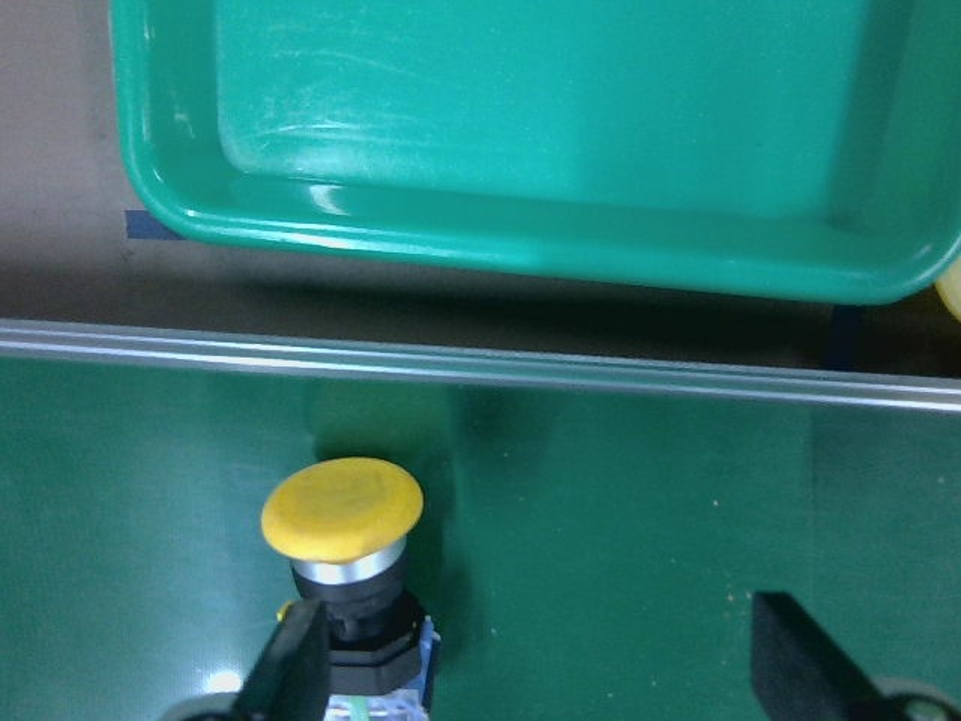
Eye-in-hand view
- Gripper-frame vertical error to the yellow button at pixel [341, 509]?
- Up by 2.0 cm
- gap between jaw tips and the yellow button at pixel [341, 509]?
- Around 5.2 cm
